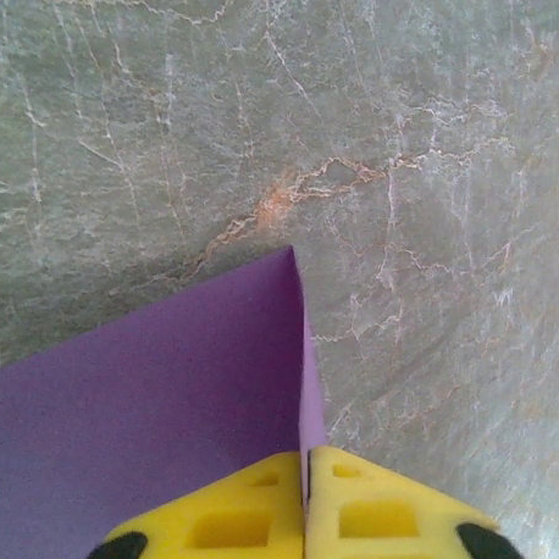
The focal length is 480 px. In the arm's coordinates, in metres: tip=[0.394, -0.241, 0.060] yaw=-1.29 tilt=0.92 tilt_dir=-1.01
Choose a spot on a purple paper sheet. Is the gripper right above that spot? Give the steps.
Purple paper sheet: at (115, 421)
Going straight down, the gripper lands at: (186, 413)
Gap right in the picture: about -0.018 m
Gap up in the picture: about 0.005 m
Picture right, in the arm's axes = (cos(yaw), sin(yaw)) = (cos(-1.29), sin(-1.29)) = (0.277, -0.961)
Picture up, in the arm's axes = (-sin(yaw), cos(yaw)) = (0.961, 0.277)
Move = gap right * picture right + gap up * picture up = -0.018 * (0.277, -0.961) + 0.005 * (0.961, 0.277) = (0.000, 0.019) m
Goal = tip + move = (0.394, -0.241) + (0.000, 0.019) = (0.394, -0.222) m
Length of the move = sqrt(0.000^2 + 0.019^2) = 0.019 m
Lined up (within 0.02 m)? 0.019 < 0.02, so yes
